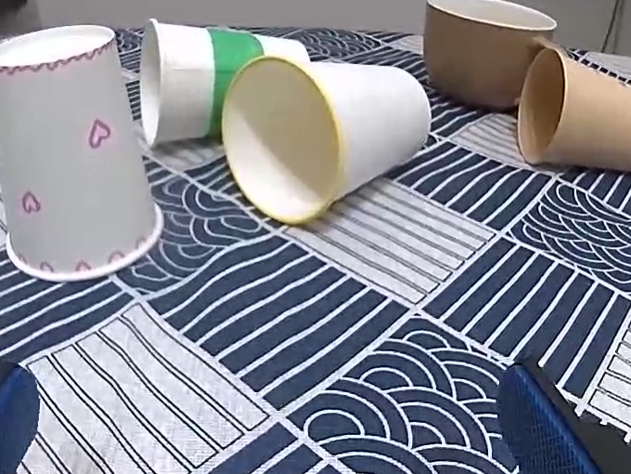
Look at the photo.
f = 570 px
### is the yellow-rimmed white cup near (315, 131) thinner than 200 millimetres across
Yes

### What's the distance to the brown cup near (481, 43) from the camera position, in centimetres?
The brown cup near (481, 43) sits about 35.4 centimetres away.

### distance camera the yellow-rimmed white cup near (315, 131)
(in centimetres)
It's about 25.2 centimetres away.

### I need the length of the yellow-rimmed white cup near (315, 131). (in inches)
3.9 inches or so.

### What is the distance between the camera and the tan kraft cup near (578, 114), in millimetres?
Close to 278 millimetres.

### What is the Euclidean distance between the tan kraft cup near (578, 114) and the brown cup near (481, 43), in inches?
Best guess: 3.9 inches.

